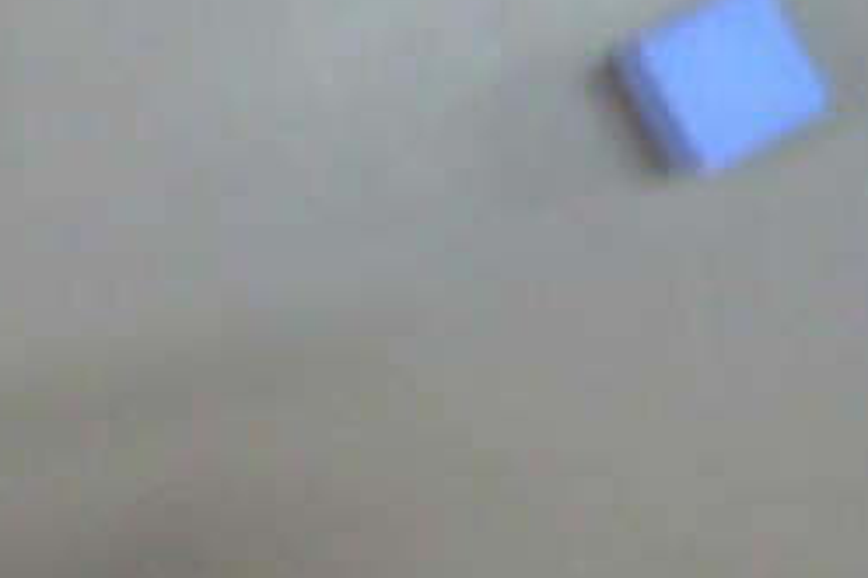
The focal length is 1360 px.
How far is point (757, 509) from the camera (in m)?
0.646
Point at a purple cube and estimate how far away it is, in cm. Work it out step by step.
Pixel: (719, 75)
Endpoints: (679, 12), (755, 151)
Size in the image = sqrt((755 - 679)^2 + (151 - 12)^2) = 158 px
Actual size ≈ 6.6 cm
Depth = focal length * actual size / size in the image = 1360 * 6.6 / 158 = 56.8 cm
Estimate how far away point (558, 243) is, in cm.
63.4
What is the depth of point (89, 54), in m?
0.627
